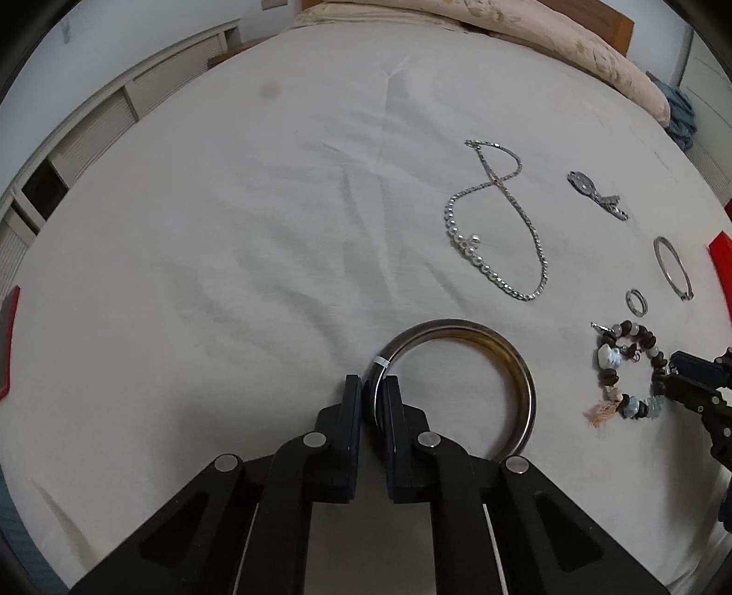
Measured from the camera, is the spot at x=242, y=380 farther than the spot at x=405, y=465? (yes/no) yes
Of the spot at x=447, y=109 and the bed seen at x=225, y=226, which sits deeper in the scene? the spot at x=447, y=109
